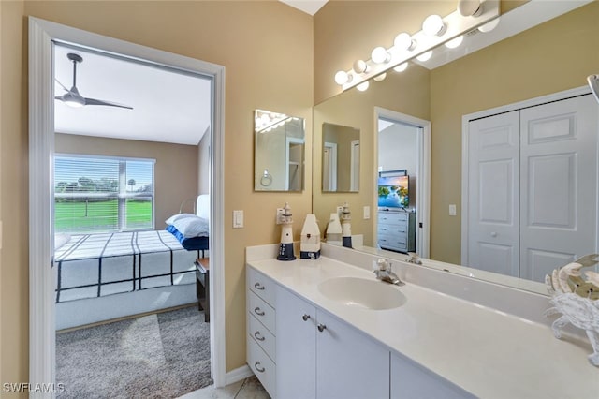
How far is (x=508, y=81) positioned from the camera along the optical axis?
104 centimetres

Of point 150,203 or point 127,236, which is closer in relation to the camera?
point 127,236

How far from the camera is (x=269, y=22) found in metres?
1.84

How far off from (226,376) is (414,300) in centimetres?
133

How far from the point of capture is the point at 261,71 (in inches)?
71.1

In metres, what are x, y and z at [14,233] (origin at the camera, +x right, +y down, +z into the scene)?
(-1.27, 0.15, 1.16)

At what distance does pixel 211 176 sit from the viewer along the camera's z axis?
1676 mm

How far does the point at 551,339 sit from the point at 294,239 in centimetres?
142

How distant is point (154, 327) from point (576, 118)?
3.12 m

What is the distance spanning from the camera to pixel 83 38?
1290 mm

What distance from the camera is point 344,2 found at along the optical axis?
1766 millimetres

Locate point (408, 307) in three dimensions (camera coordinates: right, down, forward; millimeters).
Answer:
(437, 433, 1036)

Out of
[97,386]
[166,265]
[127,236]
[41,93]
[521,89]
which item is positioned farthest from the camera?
[127,236]

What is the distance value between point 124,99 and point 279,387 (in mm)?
3837

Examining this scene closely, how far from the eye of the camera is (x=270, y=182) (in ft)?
6.08

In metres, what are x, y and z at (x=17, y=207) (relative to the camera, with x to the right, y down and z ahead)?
(-1.27, 0.04, 1.17)

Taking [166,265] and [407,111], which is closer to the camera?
[407,111]

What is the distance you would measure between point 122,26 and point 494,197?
2016 millimetres

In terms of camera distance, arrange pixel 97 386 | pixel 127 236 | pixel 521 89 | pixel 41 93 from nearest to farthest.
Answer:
pixel 521 89 < pixel 41 93 < pixel 97 386 < pixel 127 236

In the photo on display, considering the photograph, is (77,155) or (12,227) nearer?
(12,227)

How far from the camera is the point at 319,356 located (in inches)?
42.4

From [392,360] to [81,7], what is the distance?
6.72 ft

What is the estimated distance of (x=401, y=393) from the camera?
748 millimetres
